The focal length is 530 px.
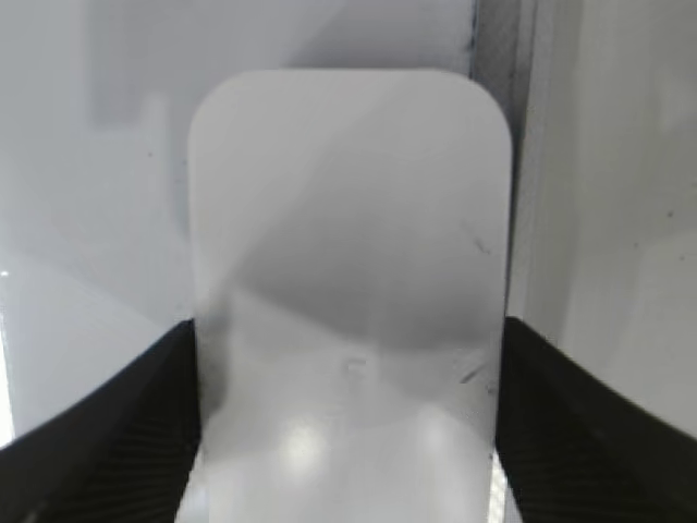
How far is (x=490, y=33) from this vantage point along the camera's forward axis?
0.12 meters

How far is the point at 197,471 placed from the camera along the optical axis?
14.2 cm

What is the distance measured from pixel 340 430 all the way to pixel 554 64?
0.313 feet

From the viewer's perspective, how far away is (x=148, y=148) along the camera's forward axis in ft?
0.41

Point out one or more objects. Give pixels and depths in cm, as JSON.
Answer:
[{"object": "eraser", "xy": [350, 294], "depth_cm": 10.3}]

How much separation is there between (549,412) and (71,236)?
0.369ft

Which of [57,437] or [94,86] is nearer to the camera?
[57,437]

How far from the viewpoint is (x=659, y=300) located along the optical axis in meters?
0.14

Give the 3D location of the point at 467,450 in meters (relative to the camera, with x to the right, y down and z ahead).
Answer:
(0.023, 0.042, 0.108)

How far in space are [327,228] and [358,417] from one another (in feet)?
0.12

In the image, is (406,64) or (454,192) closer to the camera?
(454,192)

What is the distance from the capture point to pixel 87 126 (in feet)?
0.41

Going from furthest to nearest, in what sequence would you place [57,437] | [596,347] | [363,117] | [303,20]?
1. [596,347]
2. [303,20]
3. [363,117]
4. [57,437]

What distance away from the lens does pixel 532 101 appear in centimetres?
12.8

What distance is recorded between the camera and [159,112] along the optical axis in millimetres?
124

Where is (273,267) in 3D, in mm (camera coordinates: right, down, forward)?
(-15, 5, 102)

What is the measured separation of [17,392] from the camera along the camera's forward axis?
140 mm

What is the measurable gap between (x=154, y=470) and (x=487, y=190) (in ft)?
0.25
